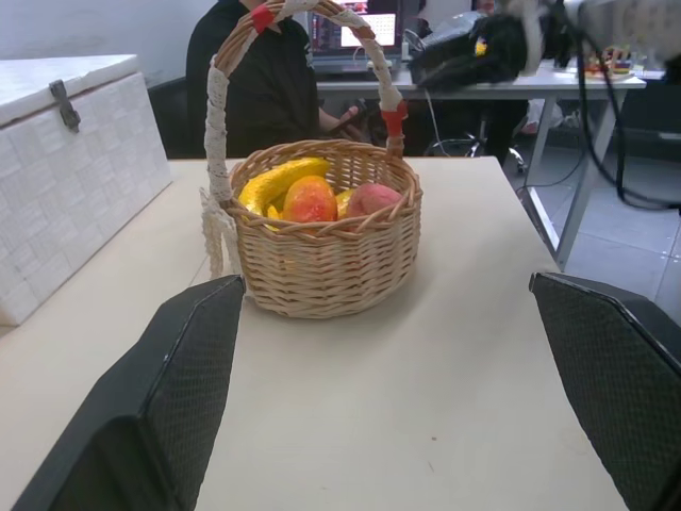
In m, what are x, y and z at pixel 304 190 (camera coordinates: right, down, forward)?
(-0.034, -0.069, 0.430)

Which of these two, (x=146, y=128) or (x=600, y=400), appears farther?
(x=146, y=128)

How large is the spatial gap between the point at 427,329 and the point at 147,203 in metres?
0.482

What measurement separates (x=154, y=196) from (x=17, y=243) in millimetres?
249

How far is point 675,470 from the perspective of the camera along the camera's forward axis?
0.060 metres

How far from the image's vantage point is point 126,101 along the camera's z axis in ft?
1.915

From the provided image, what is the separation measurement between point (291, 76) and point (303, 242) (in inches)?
30.54

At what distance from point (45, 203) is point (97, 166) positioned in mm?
96

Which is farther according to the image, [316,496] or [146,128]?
[146,128]

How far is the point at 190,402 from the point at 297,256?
0.886 feet

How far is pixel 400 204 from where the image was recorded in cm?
34.9

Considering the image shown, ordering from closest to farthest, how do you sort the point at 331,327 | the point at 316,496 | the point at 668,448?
the point at 668,448 < the point at 316,496 < the point at 331,327

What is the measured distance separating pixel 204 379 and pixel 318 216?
1.114 feet

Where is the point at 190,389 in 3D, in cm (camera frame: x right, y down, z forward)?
(-2.4, 2.1, 6.8)

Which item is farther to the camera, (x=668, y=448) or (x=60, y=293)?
(x=60, y=293)

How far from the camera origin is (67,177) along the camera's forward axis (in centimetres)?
49.0

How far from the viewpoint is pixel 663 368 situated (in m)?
0.062

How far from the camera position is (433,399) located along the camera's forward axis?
31.4 cm

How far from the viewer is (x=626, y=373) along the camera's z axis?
68mm

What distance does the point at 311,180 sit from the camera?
448 millimetres

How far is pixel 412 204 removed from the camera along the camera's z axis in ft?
1.191

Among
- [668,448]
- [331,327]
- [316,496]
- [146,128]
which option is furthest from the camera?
[146,128]

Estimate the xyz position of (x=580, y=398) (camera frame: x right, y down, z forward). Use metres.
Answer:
(0.049, 0.028, 0.083)
